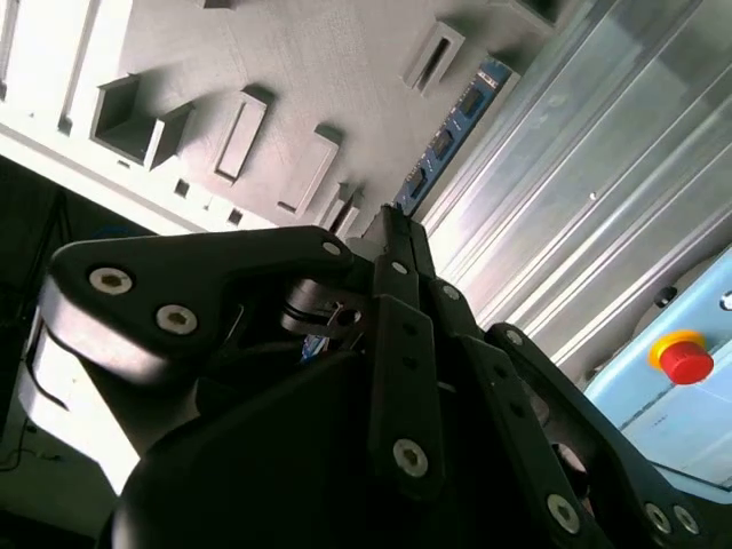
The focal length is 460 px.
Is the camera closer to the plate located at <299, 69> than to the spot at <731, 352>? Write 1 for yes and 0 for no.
1
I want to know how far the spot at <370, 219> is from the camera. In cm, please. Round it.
31cm
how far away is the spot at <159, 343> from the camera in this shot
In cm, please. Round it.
7cm
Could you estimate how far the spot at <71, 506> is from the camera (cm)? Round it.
179cm
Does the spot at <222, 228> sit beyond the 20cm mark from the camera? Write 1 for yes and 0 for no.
1
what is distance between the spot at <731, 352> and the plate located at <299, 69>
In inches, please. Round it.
14in
